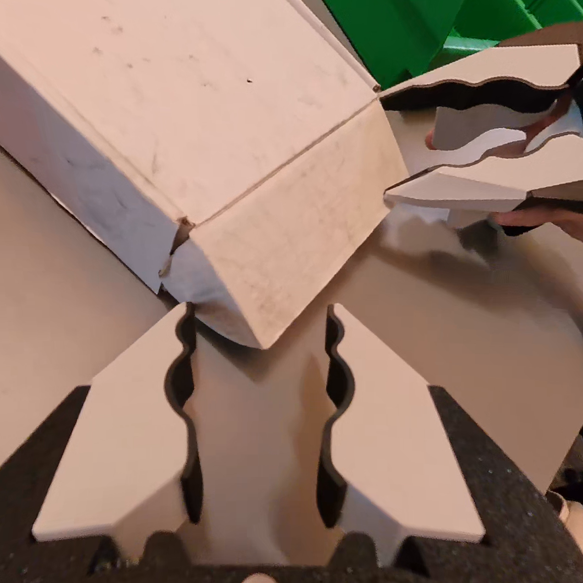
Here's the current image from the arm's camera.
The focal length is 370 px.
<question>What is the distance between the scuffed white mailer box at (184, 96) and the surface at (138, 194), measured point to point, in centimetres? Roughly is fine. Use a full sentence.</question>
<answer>Between the scuffed white mailer box at (184, 96) and the surface at (138, 194), the distance is 5 cm.</answer>
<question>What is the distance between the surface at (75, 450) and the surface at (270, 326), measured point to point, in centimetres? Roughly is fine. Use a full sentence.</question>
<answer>Between the surface at (75, 450) and the surface at (270, 326), the distance is 9 cm.</answer>
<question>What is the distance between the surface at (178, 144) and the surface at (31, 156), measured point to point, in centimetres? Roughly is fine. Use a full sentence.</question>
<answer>Between the surface at (178, 144) and the surface at (31, 156), the distance is 6 cm.</answer>
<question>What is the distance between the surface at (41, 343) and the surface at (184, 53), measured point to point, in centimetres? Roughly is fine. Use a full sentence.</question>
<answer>Between the surface at (41, 343) and the surface at (184, 53), the distance is 13 cm.</answer>
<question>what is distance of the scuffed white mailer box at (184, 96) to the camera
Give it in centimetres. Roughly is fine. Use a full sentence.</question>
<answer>Measured from the camera, the scuffed white mailer box at (184, 96) is 15 cm away.</answer>
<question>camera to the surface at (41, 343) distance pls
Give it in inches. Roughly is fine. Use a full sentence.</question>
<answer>The z-distance from the camera to the surface at (41, 343) is 5 in.</answer>
